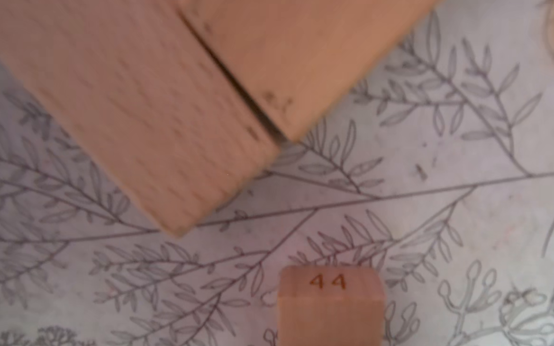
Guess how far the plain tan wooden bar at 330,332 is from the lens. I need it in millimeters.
68
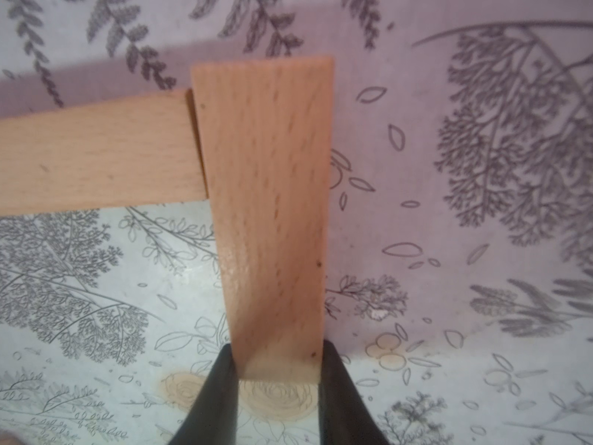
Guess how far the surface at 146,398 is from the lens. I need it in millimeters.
123
